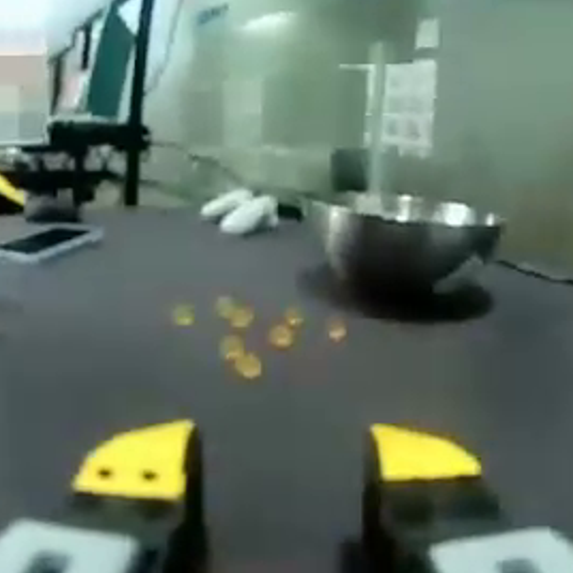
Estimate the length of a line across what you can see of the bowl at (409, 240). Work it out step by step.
Actual size ≈ 15.5 cm
Edge pixels: (319, 239), (492, 252)
Size in pixels = √((492 − 319)² + (252 − 239)²) = 173 px
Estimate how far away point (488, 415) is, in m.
0.229
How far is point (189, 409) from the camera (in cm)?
22.6
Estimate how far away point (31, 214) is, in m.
0.643
